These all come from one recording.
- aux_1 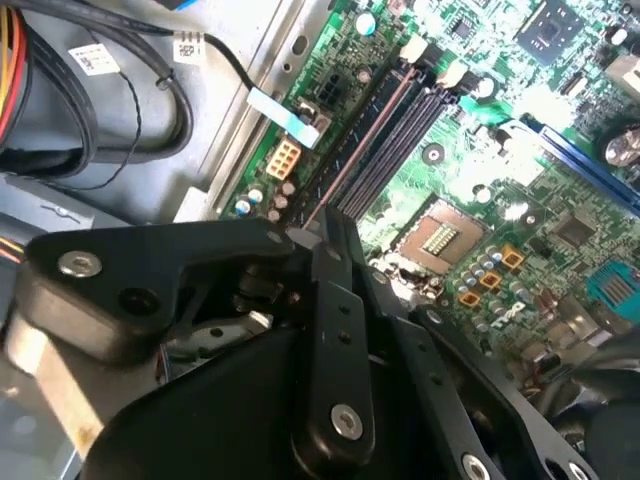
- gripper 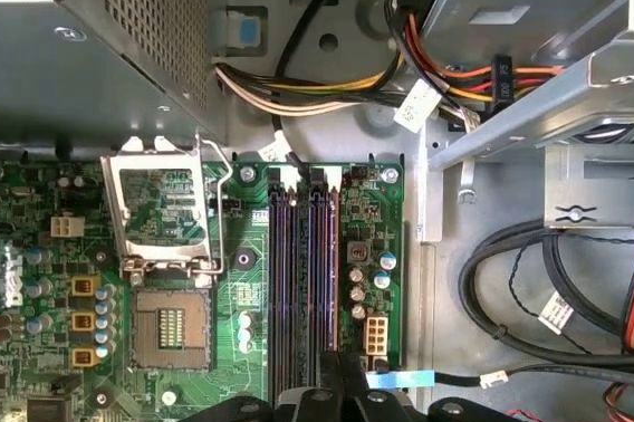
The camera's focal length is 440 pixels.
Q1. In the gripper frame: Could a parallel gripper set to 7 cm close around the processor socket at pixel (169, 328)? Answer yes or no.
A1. Yes.

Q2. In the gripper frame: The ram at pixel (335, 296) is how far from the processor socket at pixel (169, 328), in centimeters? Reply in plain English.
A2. It comes to 8.9 cm.

